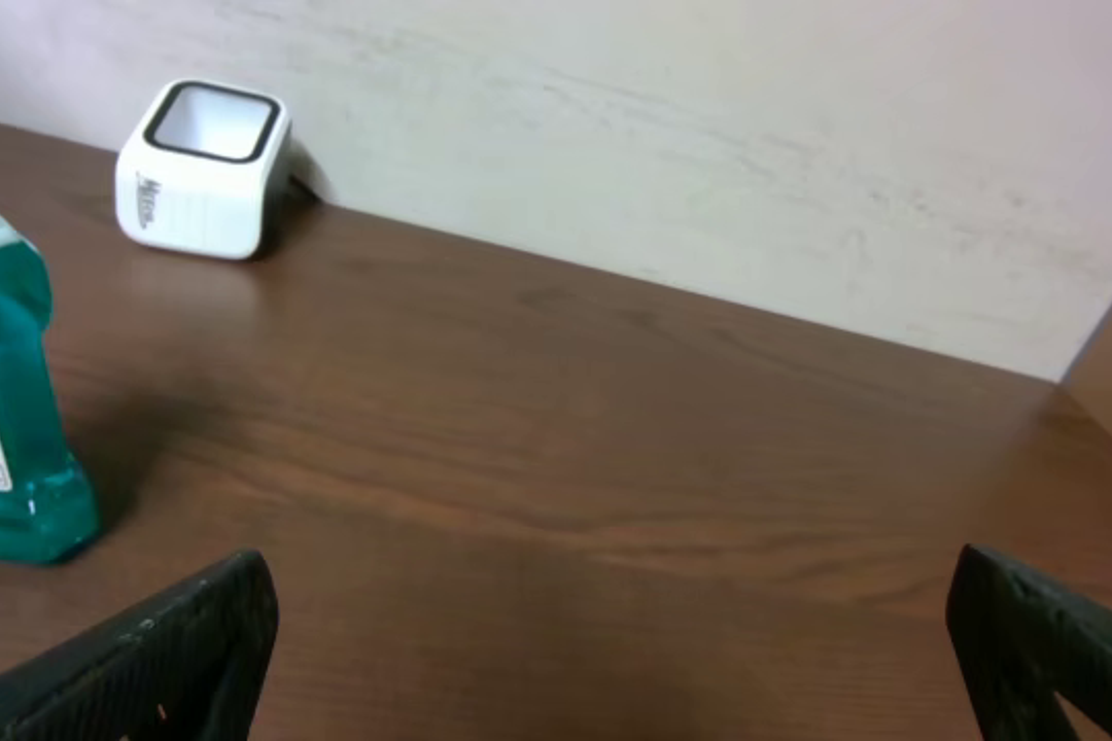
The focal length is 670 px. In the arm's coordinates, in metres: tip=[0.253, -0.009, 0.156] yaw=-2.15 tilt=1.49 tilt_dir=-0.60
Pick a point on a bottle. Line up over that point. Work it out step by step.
Bottle: pixel (21, 492)
Going straight down, the gripper lands: below the picture
Gap right in the picture ≈ -0.175 m
Gap up in the picture ≈ 0.107 m
Picture right, in the arm's axes = (cos(yaw), sin(yaw)) = (cos(-2.15), sin(-2.15)) = (-0.547, -0.837)
Picture up, in the arm's axes = (-sin(yaw), cos(yaw)) = (0.837, -0.547)
Move = gap right × picture right + gap up × picture up = -0.175 × (-0.547, -0.837) + 0.107 × (0.837, -0.547) = (0.185, 0.088) m
Target = tip + move = (0.253, -0.009) + (0.185, 0.088) = (0.438, 0.079) m
Length of the move = √(0.185² + 0.088²) = 0.205 m
Lined up before the move (within 0.02 m)? 0.205 ≥ 0.02, so no
